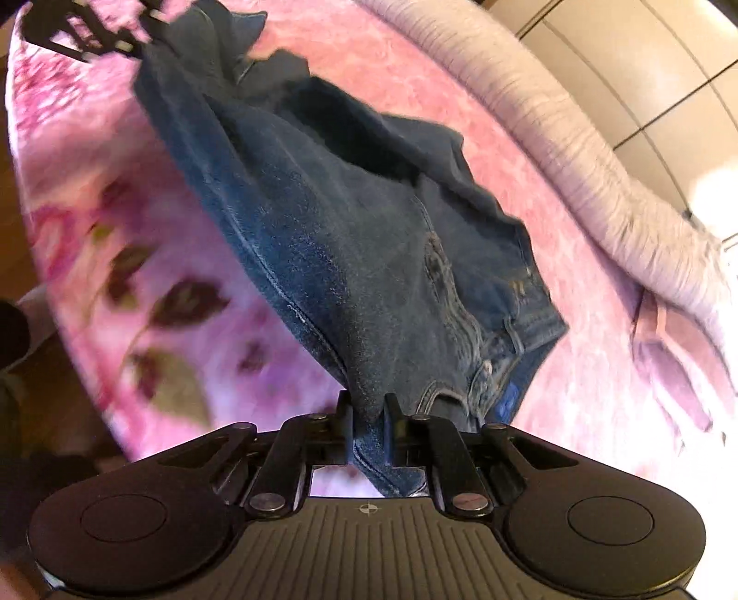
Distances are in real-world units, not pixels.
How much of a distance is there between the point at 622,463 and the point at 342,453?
0.637 m

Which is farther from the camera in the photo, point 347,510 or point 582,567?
point 347,510

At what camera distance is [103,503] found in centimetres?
4.4

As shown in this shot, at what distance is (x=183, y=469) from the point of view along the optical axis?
0.203 ft

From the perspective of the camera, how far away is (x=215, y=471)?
6.4 centimetres

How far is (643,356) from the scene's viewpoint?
0.616 meters

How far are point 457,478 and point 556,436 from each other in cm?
40.0

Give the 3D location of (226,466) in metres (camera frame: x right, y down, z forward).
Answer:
(-0.031, 0.035, 0.069)

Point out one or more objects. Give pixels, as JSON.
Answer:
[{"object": "jeans", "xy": [369, 240]}]

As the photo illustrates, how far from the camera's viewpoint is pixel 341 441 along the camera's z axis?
0.090 m

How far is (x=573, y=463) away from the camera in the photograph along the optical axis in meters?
0.065

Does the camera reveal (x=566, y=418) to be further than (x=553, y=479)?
Yes

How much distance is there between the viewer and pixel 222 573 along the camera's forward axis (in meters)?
0.037

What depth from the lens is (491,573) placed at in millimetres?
37

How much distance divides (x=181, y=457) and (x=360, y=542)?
0.164 feet

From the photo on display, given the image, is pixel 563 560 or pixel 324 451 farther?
pixel 324 451

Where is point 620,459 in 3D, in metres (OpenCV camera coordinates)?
(0.466, 0.257, 0.439)
